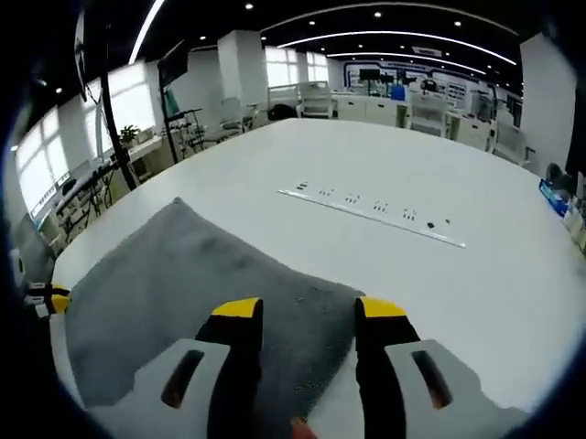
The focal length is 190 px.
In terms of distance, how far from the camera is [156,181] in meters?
0.435

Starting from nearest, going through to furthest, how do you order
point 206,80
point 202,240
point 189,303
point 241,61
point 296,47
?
1. point 189,303
2. point 202,240
3. point 241,61
4. point 206,80
5. point 296,47

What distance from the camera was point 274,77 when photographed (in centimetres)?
444.2

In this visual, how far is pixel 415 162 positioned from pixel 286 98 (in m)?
2.605

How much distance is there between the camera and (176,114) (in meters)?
1.244

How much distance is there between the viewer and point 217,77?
11.978 feet

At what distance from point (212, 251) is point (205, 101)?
196.79 inches

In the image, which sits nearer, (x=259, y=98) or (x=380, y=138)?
(x=380, y=138)

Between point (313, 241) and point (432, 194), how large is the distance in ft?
0.708

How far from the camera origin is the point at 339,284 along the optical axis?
160mm

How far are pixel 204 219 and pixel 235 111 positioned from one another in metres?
3.250

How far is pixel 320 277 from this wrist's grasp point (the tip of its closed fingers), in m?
0.044

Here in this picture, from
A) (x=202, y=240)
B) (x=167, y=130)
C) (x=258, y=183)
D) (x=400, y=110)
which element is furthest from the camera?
(x=400, y=110)

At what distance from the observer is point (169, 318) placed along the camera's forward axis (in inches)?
5.27

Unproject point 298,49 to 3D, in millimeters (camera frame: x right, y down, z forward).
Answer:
(-127, -5332, 4624)

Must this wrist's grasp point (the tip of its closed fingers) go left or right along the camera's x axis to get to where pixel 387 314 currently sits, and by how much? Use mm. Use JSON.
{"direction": "right", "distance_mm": 31}

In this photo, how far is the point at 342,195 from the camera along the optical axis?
0.920 ft

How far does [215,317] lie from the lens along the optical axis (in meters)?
0.075

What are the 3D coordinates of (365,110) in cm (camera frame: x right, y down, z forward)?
(79.9, -131.3, 211.9)

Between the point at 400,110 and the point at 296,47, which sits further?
the point at 296,47

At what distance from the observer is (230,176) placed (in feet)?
1.241

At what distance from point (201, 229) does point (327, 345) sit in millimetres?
215

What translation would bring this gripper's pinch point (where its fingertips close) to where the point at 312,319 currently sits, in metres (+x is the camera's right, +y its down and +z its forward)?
(-0.004, 0.028, 0.009)

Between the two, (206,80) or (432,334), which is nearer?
(432,334)

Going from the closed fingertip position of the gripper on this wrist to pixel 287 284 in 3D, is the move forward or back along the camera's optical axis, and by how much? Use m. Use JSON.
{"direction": "forward", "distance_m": 0.039}

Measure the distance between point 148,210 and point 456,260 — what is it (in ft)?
1.677

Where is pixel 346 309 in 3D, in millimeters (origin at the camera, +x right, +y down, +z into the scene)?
(35, 77, 139)
